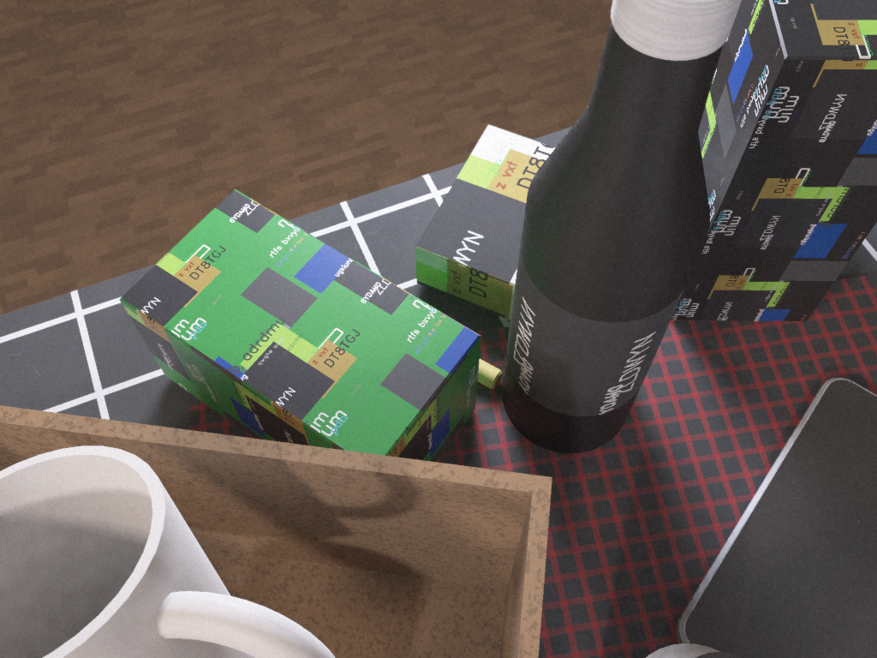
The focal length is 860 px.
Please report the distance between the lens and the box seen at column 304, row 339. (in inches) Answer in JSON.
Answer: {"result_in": 13.3}
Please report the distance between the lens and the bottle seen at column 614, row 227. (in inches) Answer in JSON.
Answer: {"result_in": 10.0}
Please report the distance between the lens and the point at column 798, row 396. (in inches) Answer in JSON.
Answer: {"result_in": 15.7}
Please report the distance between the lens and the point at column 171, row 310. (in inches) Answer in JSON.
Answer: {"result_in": 13.5}
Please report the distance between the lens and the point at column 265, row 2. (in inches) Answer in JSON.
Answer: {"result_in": 75.6}
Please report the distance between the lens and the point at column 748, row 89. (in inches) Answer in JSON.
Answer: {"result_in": 12.3}
